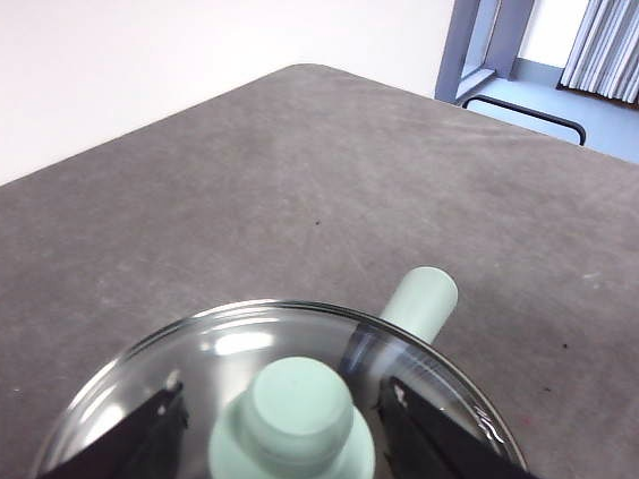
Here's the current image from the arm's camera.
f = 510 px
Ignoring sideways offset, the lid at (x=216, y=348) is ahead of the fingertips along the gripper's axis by 88 mm.
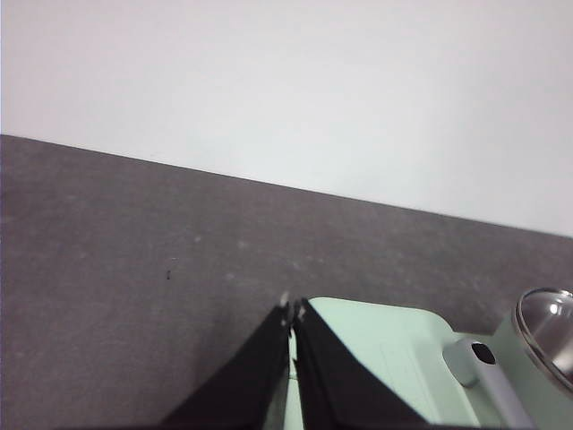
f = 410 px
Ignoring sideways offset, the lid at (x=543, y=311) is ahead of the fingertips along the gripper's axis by 256 mm.
